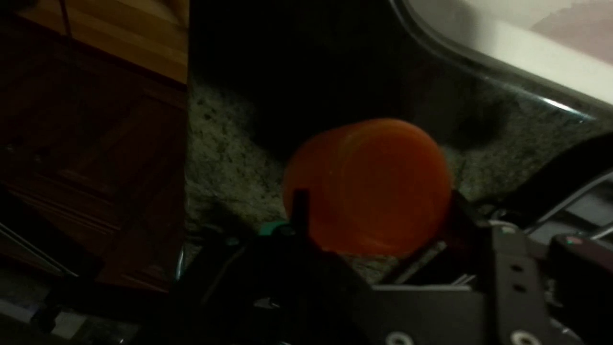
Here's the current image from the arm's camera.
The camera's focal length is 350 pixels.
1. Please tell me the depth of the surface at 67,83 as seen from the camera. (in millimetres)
~1212 millimetres
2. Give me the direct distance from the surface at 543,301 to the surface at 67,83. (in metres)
~1.475 metres
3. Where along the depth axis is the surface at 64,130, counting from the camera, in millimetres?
~1075 millimetres
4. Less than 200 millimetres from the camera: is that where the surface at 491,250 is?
yes
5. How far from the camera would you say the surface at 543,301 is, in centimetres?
~8.4 centimetres
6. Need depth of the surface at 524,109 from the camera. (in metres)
~0.201 metres
